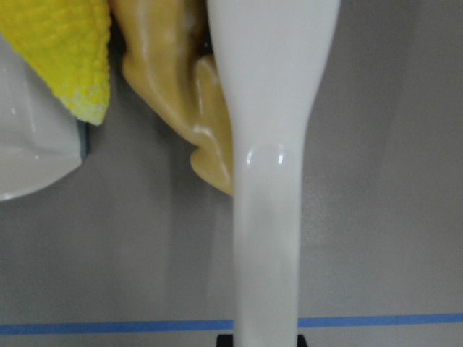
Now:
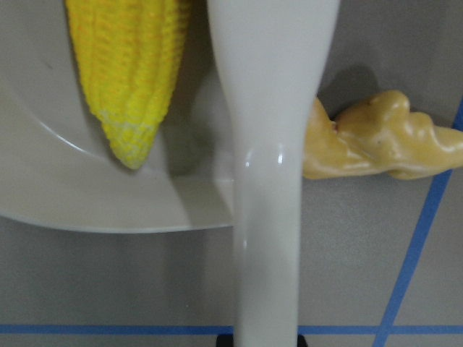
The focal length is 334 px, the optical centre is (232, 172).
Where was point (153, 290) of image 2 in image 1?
out of view
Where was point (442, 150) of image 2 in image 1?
hidden
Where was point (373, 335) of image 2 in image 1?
hidden
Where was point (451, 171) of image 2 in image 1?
hidden
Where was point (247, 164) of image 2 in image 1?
moved
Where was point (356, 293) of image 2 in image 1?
[218, 282]
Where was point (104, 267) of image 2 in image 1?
out of view
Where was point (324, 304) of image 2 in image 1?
[183, 295]
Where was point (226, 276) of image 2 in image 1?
[57, 264]
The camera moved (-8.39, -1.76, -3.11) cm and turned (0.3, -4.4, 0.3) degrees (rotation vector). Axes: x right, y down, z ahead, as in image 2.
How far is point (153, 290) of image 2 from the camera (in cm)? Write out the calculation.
Match in image 1: out of view, so can't triangulate
Depth by eye: about 24.1 cm
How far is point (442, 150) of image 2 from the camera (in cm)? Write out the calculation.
Match in image 1: hidden, so can't triangulate
Depth by eye: about 17.0 cm
